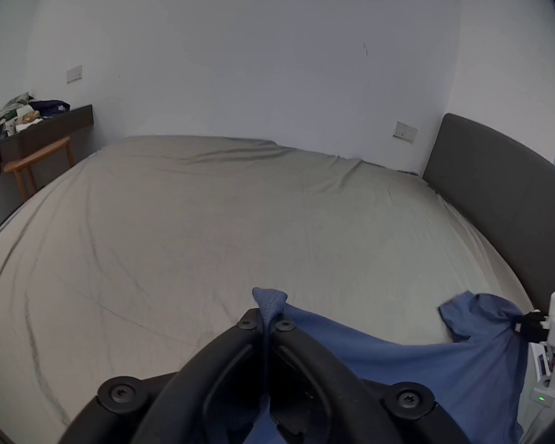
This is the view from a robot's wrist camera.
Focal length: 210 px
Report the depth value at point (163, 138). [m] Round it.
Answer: 0.97 m
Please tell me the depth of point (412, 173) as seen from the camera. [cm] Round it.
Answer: 122 cm
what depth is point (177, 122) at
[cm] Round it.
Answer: 98 cm
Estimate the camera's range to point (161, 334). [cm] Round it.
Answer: 25 cm
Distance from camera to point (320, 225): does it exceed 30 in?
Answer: no
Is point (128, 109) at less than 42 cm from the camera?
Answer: no
